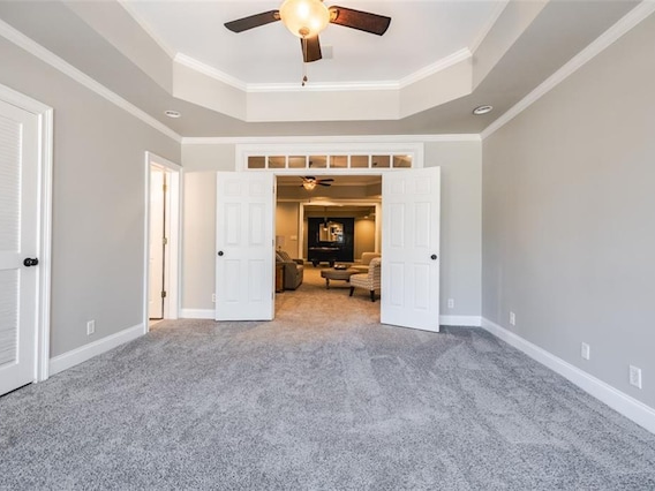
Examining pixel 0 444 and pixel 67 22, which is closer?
pixel 0 444

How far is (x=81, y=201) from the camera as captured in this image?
2.63m

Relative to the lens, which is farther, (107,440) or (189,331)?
(189,331)

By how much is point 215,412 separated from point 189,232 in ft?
9.45

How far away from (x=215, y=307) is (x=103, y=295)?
1.47 metres

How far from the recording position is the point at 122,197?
10.2 ft

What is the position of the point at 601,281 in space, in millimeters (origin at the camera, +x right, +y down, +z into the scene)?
(1910, 254, 2178)

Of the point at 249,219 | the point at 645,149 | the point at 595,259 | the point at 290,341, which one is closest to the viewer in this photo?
the point at 645,149

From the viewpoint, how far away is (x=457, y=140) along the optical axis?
4.03 meters

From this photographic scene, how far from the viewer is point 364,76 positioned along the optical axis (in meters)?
3.32

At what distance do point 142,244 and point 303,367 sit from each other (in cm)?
232

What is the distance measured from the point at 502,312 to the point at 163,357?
11.8 feet

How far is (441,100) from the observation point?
3.13 meters

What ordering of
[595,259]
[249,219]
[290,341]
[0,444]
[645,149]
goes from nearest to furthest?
1. [0,444]
2. [645,149]
3. [595,259]
4. [290,341]
5. [249,219]

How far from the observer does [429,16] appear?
241 centimetres

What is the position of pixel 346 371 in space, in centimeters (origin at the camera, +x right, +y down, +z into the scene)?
(15, 106, 258)

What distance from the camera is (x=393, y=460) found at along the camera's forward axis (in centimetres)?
153

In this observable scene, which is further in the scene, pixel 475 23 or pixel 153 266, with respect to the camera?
pixel 153 266

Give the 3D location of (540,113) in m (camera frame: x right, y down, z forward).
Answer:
(1.95, -1.21, 2.85)

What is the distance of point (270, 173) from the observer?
411cm

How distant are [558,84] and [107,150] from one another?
4.10 meters

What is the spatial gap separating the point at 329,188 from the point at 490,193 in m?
5.90

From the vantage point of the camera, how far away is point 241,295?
4.12 meters
